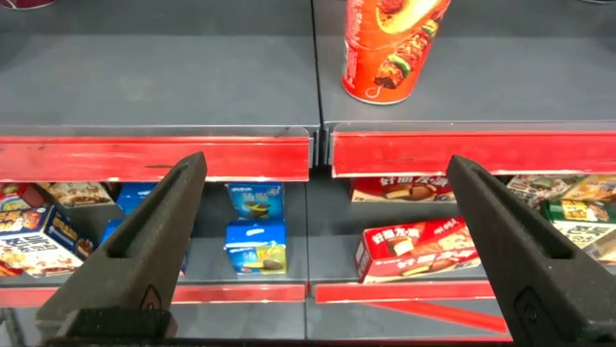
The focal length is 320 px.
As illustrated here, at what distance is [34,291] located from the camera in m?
0.567

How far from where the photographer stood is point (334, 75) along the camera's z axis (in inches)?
12.44

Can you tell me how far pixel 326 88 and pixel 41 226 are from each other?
19.17 inches

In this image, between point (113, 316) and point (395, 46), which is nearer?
point (113, 316)

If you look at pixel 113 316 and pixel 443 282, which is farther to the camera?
pixel 443 282

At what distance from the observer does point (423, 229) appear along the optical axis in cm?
53.1

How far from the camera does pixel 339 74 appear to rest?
12.44 inches

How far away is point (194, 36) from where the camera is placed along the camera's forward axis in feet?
1.190

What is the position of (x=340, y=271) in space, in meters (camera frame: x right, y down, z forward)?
(0.068, 0.186, 0.590)

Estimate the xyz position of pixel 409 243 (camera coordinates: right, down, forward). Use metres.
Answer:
(0.175, 0.118, 0.518)

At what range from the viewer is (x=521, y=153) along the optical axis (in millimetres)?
273

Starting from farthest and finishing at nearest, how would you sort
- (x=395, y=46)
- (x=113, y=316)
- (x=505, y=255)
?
1. (x=395, y=46)
2. (x=505, y=255)
3. (x=113, y=316)

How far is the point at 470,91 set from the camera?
0.958 ft

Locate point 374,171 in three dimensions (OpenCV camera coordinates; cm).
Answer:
(6.3, -0.1, 27.8)

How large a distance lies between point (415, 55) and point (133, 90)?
0.848 ft

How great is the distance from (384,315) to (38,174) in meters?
0.836

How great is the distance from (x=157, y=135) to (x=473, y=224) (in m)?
0.259

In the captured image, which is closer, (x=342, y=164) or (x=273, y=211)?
(x=342, y=164)

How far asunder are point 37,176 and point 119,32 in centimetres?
18.5

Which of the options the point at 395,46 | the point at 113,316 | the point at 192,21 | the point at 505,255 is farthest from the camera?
the point at 192,21

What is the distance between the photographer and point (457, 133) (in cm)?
26.6

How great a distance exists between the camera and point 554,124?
0.267 m

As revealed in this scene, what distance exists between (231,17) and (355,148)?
0.250 metres
